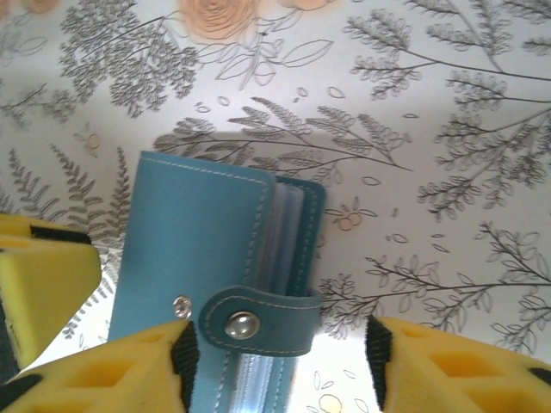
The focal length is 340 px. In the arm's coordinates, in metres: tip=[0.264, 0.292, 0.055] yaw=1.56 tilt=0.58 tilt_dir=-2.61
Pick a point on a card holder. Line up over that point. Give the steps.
Card holder: pixel (198, 241)
Where the gripper would land: (297, 318)
Offset right in the image: about -0.034 m
Offset up in the image: about 0.025 m
Image right, in the arm's axes = (cos(yaw), sin(yaw)) = (cos(1.56), sin(1.56)) = (0.011, 1.000)
Image up, in the arm's axes = (-sin(yaw), cos(yaw)) = (-1.000, 0.011)
Move = offset right * image right + offset up * image up = -0.034 * (0.011, 1.000) + 0.025 * (-1.000, 0.011) = (-0.025, -0.034) m
Target = tip + move = (0.264, 0.292) + (-0.025, -0.034) = (0.239, 0.258) m
Length of the move = sqrt((-0.025)^2 + (-0.034)^2) = 0.042 m
Lined up already (within 0.02 m)? 0.042 >= 0.02, so no
